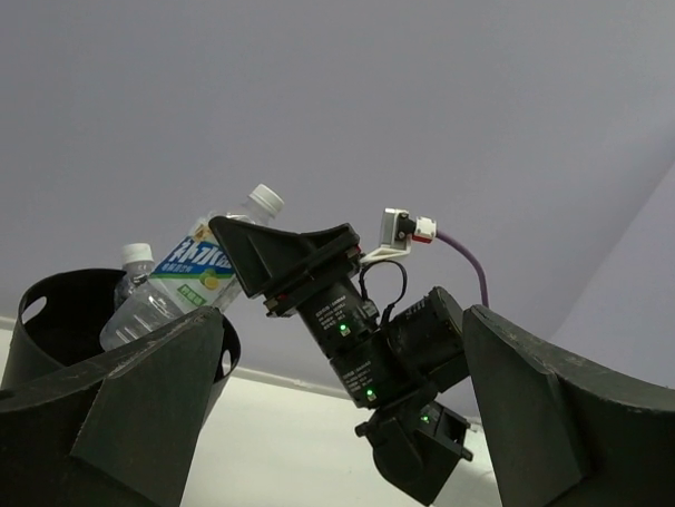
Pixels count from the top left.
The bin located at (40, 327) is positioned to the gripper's left.
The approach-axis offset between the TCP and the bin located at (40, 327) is 13.6 cm.
